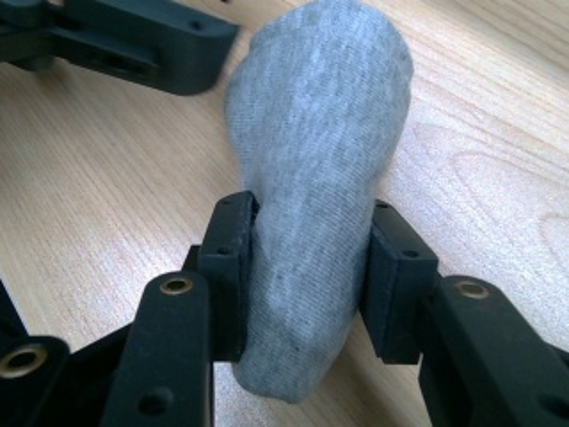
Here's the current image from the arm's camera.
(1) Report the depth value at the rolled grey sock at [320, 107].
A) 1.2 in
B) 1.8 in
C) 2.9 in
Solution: C
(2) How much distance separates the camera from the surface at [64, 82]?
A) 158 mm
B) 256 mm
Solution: A
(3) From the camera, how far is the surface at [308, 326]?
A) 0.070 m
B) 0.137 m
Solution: A
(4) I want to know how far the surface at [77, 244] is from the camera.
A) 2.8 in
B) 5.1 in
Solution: B
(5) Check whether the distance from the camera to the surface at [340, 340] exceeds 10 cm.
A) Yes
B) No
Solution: B
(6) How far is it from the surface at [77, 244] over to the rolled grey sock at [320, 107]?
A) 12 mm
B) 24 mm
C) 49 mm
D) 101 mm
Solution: D
